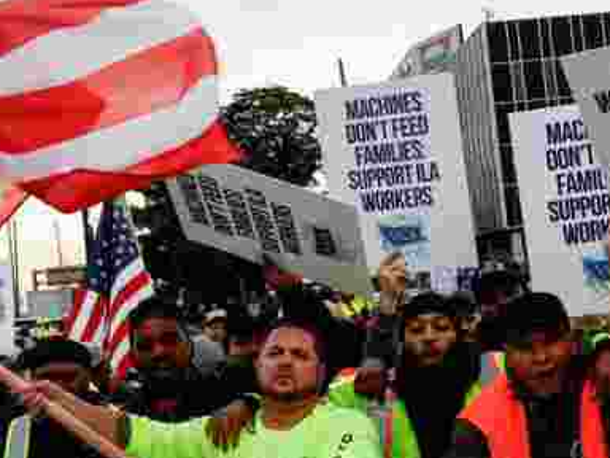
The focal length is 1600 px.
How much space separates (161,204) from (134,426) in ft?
130

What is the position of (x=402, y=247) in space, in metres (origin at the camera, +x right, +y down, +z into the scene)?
(0.54, 0.10, 8.93)

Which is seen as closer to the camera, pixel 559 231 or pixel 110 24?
pixel 110 24

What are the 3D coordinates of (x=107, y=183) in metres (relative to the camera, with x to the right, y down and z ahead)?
(-0.70, -0.16, 5.67)

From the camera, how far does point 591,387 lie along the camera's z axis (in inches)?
210

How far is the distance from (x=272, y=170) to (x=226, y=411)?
52.9 metres

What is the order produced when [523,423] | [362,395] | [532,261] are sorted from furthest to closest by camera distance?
1. [532,261]
2. [362,395]
3. [523,423]

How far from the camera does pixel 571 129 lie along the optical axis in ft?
27.1

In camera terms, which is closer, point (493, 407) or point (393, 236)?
point (493, 407)

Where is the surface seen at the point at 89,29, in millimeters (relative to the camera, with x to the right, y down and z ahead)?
(-779, -722, 5795)

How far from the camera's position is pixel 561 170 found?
8.23 meters

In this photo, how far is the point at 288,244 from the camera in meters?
7.14

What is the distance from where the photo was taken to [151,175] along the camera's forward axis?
5.70 m

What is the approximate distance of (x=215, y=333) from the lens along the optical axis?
538 inches

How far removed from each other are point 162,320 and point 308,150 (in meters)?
53.2

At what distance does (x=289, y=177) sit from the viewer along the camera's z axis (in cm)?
5743

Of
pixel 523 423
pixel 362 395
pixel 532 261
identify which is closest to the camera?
pixel 523 423

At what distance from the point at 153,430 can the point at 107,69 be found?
1321 millimetres

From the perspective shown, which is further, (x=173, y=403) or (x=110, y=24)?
(x=173, y=403)

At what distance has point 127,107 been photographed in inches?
228

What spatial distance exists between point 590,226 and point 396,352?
1.85 metres

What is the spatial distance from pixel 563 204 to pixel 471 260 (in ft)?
2.81

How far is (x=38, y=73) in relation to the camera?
566cm
